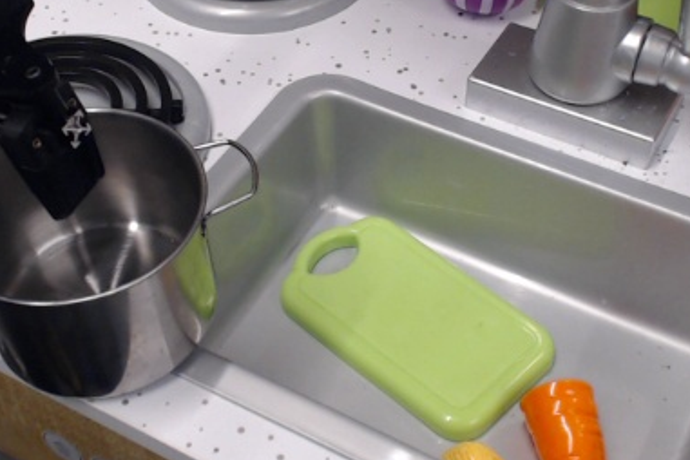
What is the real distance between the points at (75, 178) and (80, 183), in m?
0.004
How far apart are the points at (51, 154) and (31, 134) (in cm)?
1.3
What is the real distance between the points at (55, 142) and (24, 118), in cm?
1.3
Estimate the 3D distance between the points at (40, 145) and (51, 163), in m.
0.009
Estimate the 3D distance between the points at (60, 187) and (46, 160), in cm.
1.6
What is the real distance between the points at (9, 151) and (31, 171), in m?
0.010
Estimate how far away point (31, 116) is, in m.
0.371
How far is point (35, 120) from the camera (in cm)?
37.2
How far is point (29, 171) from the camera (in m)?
0.383
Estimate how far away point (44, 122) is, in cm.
37.5
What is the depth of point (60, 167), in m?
0.400
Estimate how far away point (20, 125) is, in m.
0.371
